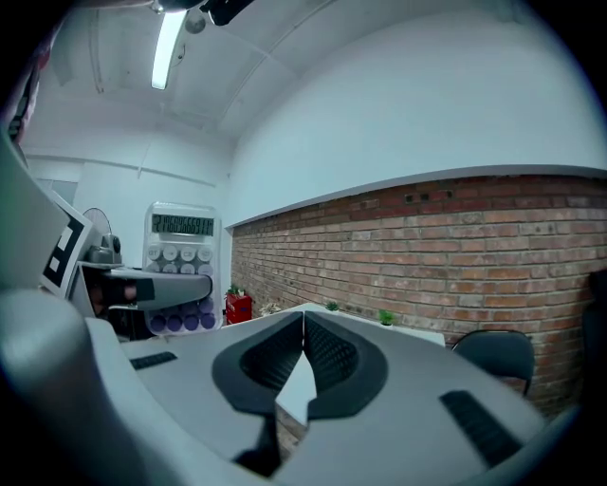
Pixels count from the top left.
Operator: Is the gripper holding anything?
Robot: No, the gripper doesn't appear to be holding anything.
Operator: How far off is the spot at (422, 301) from the calculator located at (183, 268) in cm?
Robot: Somewhere around 79.4 centimetres.
Operator: Can you tell if the calculator located at (183, 268) is closer to the camera than the spot at (308, 166)?
Robot: yes
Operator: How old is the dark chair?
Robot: Can't tell from the photo.
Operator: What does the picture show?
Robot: A fisheye view past a gripper with black fingers shows a room with a brick and white wall, a dark chair, a large calculator-like object, a small red cabinet and a bright ceiling light.
Operator: Range to the spot at (422, 301) in cm?
Robot: I'd say 50.2 centimetres.
